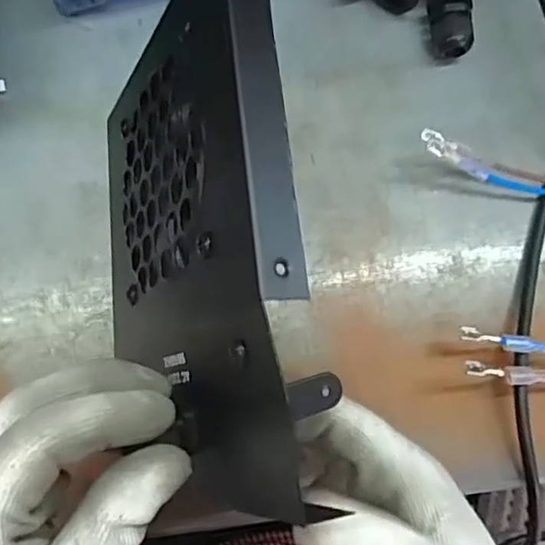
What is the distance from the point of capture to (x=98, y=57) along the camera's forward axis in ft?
1.117

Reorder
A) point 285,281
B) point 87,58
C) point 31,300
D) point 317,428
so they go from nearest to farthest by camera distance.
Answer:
point 285,281, point 317,428, point 31,300, point 87,58

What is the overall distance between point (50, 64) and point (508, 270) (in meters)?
0.278

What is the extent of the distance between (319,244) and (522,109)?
14.8 centimetres

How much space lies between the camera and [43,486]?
18.2 cm

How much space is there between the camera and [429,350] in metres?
0.329

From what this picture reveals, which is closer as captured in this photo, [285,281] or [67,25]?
[285,281]

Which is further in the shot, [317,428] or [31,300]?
[31,300]

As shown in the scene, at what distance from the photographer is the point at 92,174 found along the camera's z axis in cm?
32.2

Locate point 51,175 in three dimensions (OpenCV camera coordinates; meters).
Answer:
(-0.123, -0.054, 0.324)

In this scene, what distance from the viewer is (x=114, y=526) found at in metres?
0.195

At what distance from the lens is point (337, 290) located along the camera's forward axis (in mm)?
326

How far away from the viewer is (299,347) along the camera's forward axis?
12.44 inches

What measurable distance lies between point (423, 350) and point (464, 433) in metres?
0.045

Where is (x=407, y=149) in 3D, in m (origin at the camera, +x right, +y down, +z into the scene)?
(0.074, -0.070, 0.353)

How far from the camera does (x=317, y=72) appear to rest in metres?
0.356

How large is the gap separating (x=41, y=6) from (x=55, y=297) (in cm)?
18.0

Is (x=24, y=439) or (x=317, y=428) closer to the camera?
(x=24, y=439)

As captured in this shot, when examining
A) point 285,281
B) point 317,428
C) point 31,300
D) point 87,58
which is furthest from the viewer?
point 87,58

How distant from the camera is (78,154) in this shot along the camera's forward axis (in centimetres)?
32.5

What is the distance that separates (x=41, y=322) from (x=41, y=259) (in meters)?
0.034

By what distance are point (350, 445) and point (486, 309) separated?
141 millimetres

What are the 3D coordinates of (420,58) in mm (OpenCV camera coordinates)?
(86, -127, 368)
